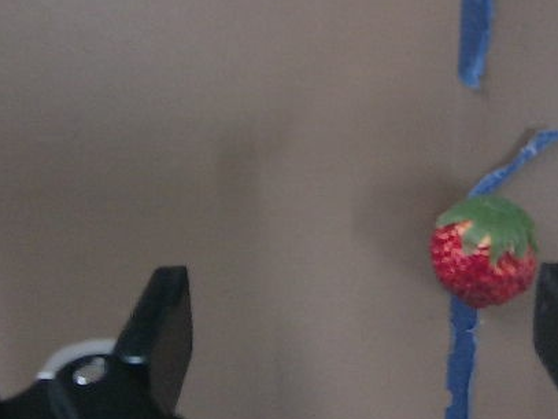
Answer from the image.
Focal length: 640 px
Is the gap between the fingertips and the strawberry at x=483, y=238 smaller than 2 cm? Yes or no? no
